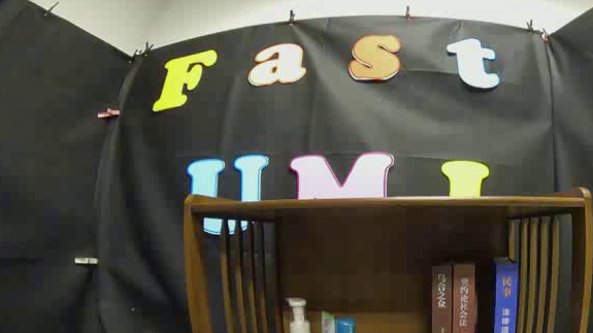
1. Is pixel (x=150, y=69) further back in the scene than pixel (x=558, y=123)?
Yes
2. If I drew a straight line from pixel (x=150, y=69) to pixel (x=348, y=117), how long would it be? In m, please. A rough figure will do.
Around 1.1 metres
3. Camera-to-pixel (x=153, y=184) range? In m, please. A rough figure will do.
Around 1.3 metres
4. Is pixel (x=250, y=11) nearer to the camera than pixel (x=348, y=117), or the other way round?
Pixel (x=348, y=117)
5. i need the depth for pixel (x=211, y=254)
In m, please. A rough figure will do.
Around 1.2 metres
